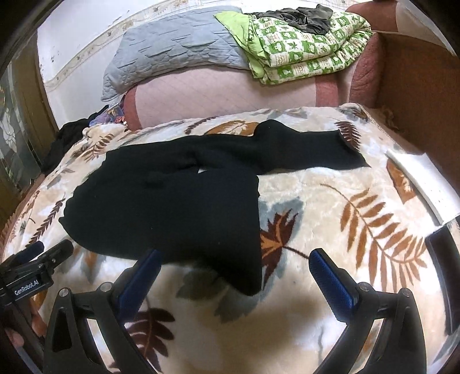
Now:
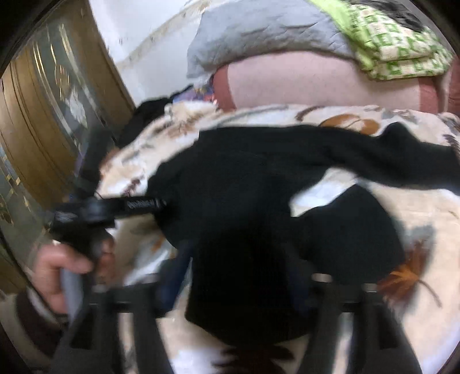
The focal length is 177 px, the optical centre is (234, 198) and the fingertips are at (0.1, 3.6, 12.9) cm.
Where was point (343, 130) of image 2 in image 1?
[223, 136]
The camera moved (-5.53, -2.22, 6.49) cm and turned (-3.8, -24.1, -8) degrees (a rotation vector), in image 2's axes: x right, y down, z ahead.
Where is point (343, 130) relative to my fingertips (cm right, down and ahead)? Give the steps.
Same point in image 1: (223, 136)
Lens distortion: too large to triangulate
Depth ≈ 21.9 cm
Right of the camera ≈ 16.6 cm
Down from the camera ≈ -10.3 cm
From the fingertips = (right, down, depth) - fingertips = (16.6, -10.3, 21.9) - (0.1, 3.6, 12.9) = (16.5, -13.9, 9.0) cm
If I closed now, would that point be between the fingertips? no
